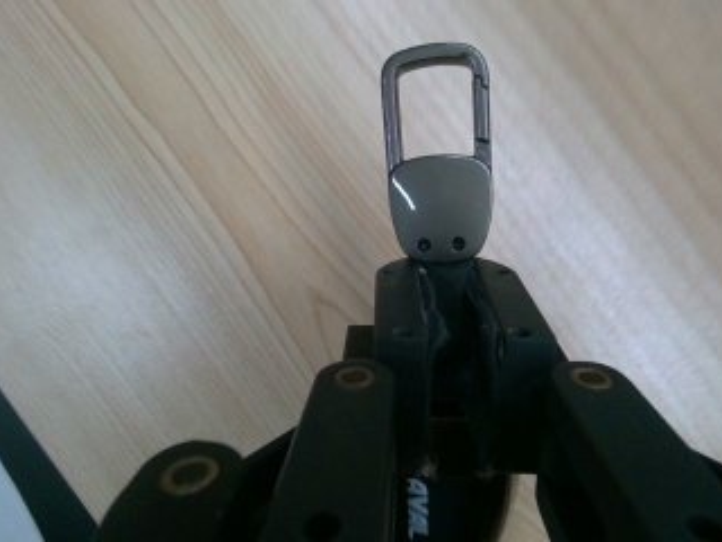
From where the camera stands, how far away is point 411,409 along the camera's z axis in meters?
0.077

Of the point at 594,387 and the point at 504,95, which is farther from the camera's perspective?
the point at 504,95

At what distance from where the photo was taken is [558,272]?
156mm

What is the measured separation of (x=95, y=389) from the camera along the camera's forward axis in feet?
0.540

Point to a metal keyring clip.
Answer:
(438,188)

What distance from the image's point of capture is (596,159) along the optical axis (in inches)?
6.11

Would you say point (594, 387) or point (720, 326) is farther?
point (720, 326)

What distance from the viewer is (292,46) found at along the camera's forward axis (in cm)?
16.3

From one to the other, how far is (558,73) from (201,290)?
136mm

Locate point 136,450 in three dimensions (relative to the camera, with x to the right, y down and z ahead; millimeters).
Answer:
(-72, 58, 164)

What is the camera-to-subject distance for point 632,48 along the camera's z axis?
0.508 feet

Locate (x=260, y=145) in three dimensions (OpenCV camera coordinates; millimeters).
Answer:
(-32, -41, 163)

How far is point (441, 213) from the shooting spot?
81 mm

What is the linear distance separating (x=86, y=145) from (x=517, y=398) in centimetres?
15.8

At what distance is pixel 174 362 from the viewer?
6.42 inches

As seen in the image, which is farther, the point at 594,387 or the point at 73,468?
the point at 73,468

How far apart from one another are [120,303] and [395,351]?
12.1 centimetres

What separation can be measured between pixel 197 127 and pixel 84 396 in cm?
9.4
